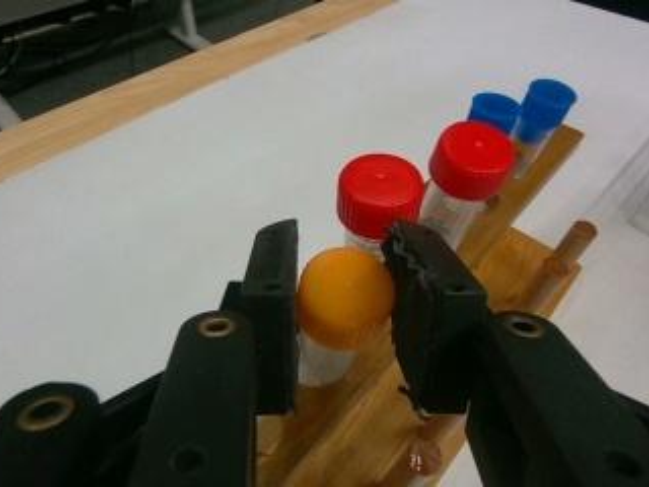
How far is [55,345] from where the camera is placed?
0.710ft

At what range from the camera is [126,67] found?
64.13 inches

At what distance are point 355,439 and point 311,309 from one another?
0.117 m

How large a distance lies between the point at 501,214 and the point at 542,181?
0.100ft

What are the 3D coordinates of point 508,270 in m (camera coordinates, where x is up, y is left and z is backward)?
(-0.015, -0.098, -0.242)

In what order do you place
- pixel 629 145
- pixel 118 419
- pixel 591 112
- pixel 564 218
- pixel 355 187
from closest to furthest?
pixel 118 419, pixel 355 187, pixel 564 218, pixel 629 145, pixel 591 112

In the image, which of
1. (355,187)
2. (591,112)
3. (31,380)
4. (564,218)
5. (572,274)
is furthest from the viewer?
(591,112)

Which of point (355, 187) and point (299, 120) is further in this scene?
point (299, 120)

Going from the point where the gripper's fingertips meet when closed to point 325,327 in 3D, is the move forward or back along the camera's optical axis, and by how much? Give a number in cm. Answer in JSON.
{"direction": "back", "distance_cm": 3.0}

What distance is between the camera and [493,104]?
151mm

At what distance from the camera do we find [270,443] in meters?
0.111

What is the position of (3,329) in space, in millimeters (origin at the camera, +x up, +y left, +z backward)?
(-45, 169, -221)

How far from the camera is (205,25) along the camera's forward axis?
6.230 ft

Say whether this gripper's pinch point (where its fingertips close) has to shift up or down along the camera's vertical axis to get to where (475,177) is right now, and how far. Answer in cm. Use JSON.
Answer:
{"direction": "up", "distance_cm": 2.5}

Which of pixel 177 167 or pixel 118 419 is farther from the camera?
pixel 177 167

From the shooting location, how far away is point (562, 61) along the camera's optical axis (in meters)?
0.433

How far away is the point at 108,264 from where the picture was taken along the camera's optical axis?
25.2 cm

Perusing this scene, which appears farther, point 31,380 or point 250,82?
point 250,82

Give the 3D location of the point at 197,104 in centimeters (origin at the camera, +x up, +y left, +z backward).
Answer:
(11.7, 10.7, -36.5)

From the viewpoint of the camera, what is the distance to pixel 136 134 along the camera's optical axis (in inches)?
13.22

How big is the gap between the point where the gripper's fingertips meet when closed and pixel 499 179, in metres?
0.049

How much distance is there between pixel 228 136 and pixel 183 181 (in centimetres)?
5.8

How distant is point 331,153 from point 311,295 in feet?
0.834

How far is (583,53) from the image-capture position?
44.4 cm

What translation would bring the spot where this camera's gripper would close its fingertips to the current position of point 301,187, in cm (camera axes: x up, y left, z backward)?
(4.6, 2.0, -18.8)

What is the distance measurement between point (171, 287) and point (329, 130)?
177mm

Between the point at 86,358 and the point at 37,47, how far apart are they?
201.9 cm
